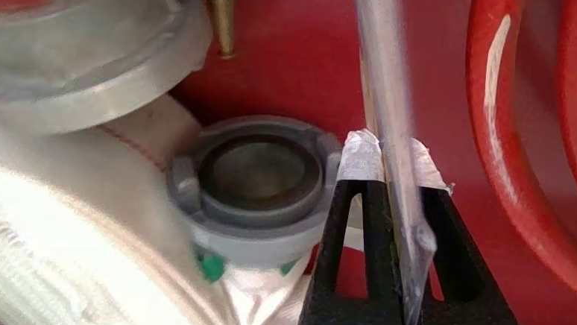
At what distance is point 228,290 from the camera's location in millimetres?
301

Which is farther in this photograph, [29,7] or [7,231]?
[7,231]

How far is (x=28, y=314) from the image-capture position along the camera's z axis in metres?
0.348

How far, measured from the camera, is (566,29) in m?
0.162

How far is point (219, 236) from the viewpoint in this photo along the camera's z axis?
0.805ft

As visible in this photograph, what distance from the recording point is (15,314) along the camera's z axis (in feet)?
1.151

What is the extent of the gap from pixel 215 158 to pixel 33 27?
0.124 meters

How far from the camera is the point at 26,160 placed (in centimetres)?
23.9

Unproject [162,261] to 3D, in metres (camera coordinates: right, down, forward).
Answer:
(-0.066, 0.053, 0.271)

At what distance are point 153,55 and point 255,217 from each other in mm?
99

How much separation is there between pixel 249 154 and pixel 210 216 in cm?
5.0

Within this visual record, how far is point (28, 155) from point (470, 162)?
237 millimetres

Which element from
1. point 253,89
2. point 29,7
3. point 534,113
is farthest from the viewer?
point 253,89

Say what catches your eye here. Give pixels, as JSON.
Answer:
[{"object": "edge-on inspection card", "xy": [384, 48]}]

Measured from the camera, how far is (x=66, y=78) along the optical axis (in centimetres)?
18.4

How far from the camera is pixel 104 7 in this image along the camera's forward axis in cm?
18.2

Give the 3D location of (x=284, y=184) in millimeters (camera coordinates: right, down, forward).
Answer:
(-1, 12, 274)

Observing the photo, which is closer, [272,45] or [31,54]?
[31,54]
